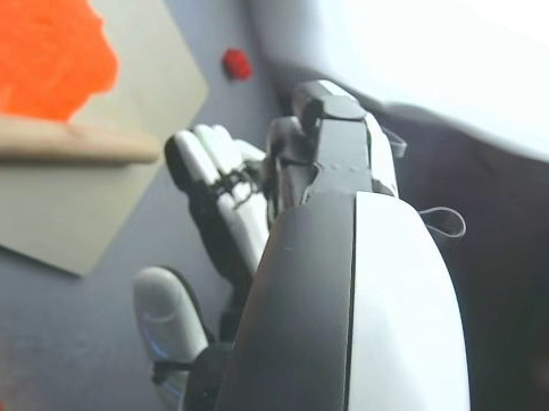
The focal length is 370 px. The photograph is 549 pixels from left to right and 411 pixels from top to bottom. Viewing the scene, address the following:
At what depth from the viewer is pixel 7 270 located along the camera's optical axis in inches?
10.28

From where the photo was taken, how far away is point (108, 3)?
0.862 feet

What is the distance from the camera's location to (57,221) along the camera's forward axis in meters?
0.277

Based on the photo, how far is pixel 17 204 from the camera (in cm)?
24.9

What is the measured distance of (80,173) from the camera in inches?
11.06

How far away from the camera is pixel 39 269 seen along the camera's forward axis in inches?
11.04

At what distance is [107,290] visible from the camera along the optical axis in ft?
1.115

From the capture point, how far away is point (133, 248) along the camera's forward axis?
35.0 centimetres

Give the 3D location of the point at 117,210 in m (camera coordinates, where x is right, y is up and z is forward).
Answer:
(-0.132, -0.005, 0.319)

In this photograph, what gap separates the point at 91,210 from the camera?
29.8cm
